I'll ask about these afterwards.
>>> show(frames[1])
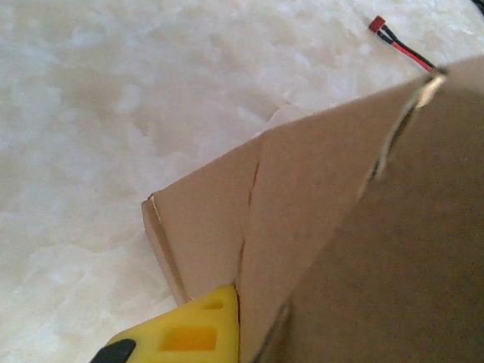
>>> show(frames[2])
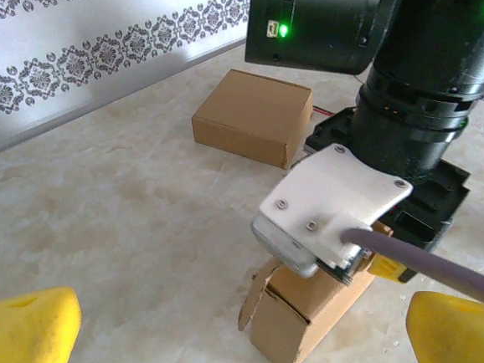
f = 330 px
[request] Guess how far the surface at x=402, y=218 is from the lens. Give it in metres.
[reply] 0.195 metres.
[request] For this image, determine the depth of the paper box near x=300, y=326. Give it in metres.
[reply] 0.222 metres.
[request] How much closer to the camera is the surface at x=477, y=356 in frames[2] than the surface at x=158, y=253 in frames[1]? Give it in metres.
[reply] 0.127 metres.
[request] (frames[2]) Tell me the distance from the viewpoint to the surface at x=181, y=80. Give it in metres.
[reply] 0.658 metres.
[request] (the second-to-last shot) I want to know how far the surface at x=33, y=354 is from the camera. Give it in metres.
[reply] 0.169 metres.
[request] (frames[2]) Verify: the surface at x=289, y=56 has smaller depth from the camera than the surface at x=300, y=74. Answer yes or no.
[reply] Yes.
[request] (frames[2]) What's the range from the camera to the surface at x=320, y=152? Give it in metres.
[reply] 0.200 metres.
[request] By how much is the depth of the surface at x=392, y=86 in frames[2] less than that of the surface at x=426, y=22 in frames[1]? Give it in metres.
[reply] 0.214 metres.
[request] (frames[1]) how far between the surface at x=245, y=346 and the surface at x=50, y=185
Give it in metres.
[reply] 0.178 metres.
